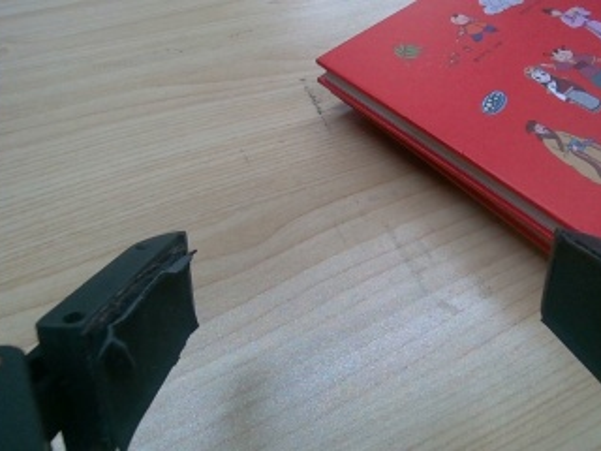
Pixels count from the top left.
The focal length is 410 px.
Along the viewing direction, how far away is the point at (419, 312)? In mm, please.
143 mm
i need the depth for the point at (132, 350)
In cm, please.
7.1 cm
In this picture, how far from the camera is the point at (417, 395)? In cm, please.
12.8 cm
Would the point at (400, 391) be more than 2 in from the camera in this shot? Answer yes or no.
Yes
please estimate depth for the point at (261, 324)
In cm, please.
14.5 cm
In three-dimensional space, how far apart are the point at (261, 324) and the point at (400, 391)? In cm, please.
5.2 cm
